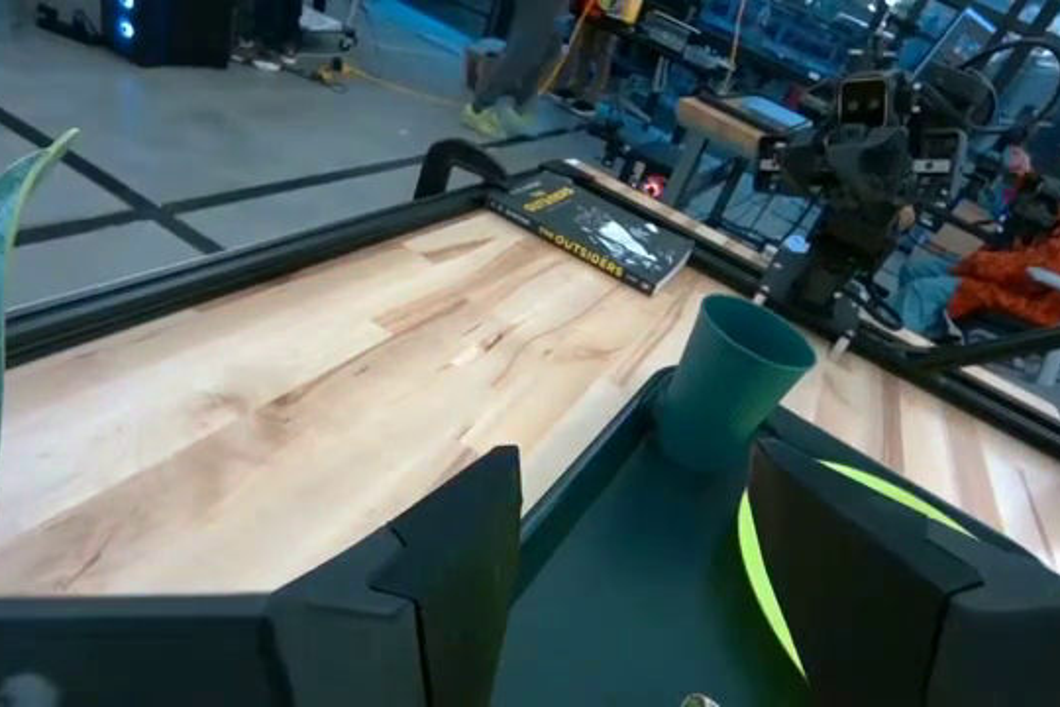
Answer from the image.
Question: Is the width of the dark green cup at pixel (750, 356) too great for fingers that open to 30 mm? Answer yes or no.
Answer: yes

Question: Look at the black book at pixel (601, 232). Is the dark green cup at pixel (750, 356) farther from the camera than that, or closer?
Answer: closer

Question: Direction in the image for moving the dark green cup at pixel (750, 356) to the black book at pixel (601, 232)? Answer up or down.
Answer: up

